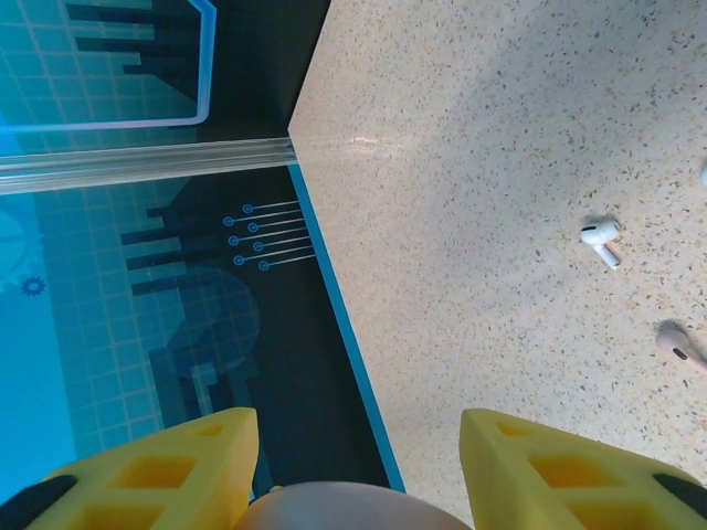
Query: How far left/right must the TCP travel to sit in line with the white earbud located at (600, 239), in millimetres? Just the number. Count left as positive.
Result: -153
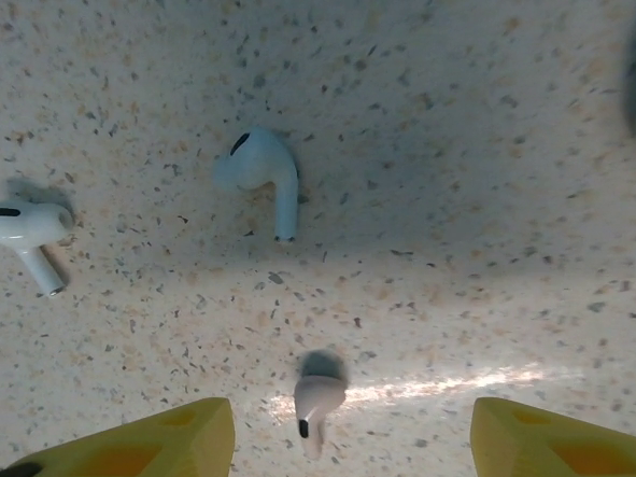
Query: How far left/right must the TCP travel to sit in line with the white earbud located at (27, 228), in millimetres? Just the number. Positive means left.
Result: 98
